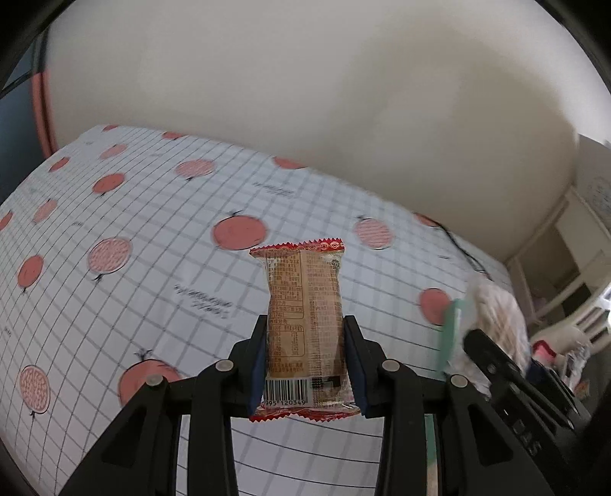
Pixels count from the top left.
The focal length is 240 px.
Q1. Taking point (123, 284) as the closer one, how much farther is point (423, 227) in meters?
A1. That's about 0.190 m.

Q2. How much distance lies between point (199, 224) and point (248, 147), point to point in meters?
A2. Best guess: 0.311 m.

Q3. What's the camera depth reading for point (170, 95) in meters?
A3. Depth: 0.422 m.

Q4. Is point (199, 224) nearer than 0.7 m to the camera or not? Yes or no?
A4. Yes

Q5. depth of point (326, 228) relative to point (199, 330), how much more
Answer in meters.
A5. Around 0.127 m deeper.

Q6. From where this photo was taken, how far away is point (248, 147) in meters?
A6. 0.501 m.

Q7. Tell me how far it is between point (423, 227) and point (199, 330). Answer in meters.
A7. Straight line: 0.402 m.

